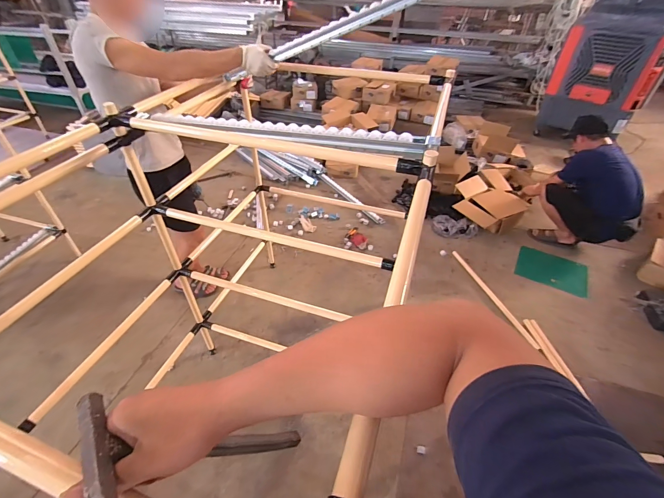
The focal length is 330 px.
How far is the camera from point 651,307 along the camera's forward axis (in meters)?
1.96

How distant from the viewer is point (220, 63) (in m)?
1.18

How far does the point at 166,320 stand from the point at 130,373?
294 mm

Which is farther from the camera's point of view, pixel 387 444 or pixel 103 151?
pixel 387 444

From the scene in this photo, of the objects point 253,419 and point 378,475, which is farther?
point 378,475

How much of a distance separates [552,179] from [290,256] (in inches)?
78.96

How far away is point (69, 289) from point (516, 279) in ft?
9.32

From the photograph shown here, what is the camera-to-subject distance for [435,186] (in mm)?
2749

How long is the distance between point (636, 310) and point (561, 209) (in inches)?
31.57

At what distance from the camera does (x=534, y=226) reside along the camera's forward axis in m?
2.49

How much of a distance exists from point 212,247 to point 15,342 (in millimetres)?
1122

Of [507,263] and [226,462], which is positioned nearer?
[226,462]

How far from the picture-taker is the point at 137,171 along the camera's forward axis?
1.00m

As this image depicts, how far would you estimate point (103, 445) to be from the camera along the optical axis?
0.28 m

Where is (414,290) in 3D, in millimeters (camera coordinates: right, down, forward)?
(555, 274, 2224)

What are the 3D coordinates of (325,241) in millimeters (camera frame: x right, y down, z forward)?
(-49, -59, 2291)

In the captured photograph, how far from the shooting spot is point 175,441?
10.96 inches

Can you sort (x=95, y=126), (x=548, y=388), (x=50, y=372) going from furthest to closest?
1. (x=50, y=372)
2. (x=95, y=126)
3. (x=548, y=388)

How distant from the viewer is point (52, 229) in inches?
77.48

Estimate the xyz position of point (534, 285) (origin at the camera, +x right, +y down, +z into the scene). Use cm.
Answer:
(124.5, 21.9, 205.0)

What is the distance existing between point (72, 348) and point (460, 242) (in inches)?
95.78

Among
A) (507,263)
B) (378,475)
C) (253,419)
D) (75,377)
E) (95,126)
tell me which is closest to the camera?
(253,419)

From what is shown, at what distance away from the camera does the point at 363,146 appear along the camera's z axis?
792mm
